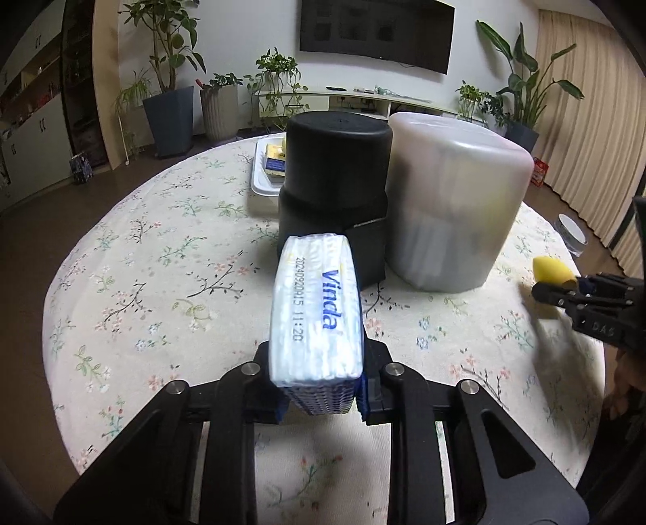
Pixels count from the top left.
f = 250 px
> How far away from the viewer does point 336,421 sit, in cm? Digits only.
11.8
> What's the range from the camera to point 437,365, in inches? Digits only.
5.6
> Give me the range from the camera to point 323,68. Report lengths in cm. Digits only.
159.2
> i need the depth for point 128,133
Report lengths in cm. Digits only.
147.5
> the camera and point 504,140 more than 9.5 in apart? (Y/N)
N
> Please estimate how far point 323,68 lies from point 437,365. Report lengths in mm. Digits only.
2163
